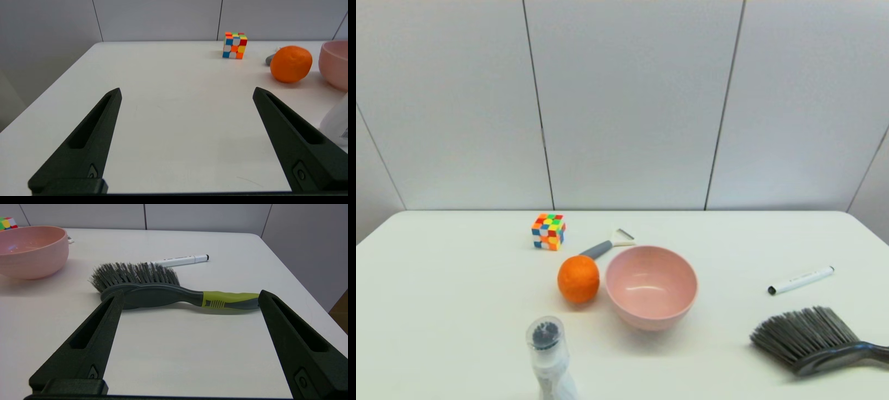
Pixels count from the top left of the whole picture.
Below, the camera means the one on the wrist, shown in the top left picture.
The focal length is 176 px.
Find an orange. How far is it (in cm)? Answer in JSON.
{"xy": [291, 63], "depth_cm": 34.6}
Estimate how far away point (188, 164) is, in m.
0.232
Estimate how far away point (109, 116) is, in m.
0.097
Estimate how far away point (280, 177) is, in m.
0.216
